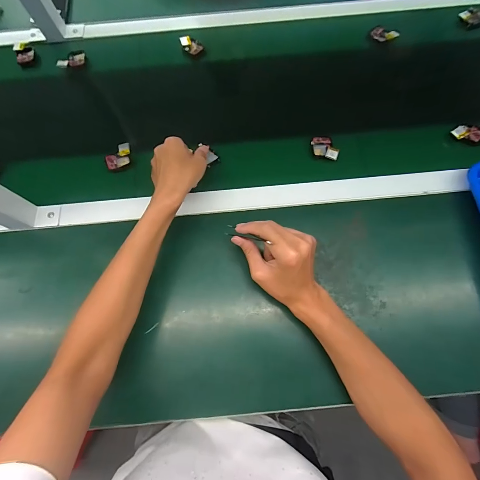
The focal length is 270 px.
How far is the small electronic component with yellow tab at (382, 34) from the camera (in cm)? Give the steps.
Opposite edges: (371, 29), (398, 37)
Real span ≈ 5.8 cm
Apparent span = √((398 − 371)² + (37 − 29)²) = 28 px
Distance from the camera = focal length × real span ÷ apparent span = 270 × 5.8 ÷ 28 = 55.9 cm
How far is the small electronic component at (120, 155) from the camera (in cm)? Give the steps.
Opposite edges: (119, 144), (119, 170)
Real span ≈ 4.7 cm
Apparent span = 170 − 144 = 26 px
Distance from the camera = focal length × real span ÷ apparent span = 270 × 4.7 ÷ 26 = 48.8 cm
